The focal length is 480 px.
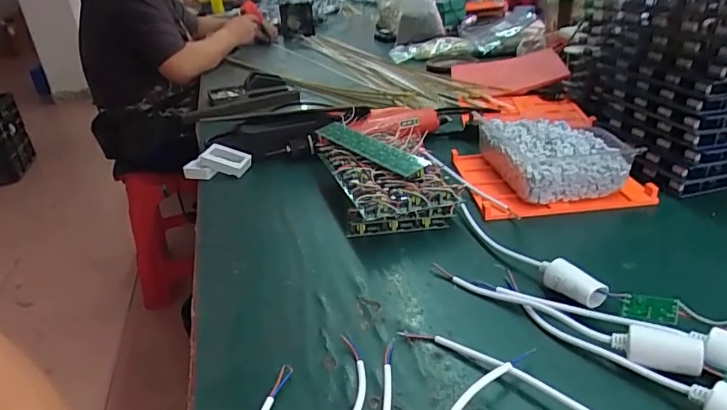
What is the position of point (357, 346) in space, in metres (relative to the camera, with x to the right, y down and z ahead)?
(-0.005, 0.108, 0.370)

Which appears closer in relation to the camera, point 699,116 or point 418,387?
point 418,387

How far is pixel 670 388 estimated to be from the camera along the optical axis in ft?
1.014

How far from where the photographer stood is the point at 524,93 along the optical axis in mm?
846

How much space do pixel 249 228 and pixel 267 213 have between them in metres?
0.036

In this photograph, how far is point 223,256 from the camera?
1.632 feet

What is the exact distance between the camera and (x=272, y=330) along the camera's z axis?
1.305ft

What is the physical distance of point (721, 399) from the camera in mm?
281

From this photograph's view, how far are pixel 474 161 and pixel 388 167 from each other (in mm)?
163

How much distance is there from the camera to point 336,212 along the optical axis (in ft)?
1.833

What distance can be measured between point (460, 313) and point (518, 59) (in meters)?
0.716

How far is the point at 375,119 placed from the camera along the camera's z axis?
73.3 cm

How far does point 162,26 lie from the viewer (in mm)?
1410

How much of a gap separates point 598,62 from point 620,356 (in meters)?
0.555

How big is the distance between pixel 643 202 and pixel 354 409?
394 mm

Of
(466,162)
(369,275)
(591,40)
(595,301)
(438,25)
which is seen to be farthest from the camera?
(438,25)

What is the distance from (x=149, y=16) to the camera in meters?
1.425

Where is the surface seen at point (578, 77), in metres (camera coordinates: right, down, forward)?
(0.354, -0.209, 0.794)

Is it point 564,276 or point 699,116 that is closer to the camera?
point 564,276

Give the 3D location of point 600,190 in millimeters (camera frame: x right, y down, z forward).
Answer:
(255, -15, 519)

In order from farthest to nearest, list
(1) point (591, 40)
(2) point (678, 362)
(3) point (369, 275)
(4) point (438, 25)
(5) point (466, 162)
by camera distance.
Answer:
(4) point (438, 25) > (1) point (591, 40) > (5) point (466, 162) > (3) point (369, 275) > (2) point (678, 362)

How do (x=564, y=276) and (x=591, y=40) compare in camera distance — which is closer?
(x=564, y=276)

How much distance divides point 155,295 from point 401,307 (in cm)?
134.7
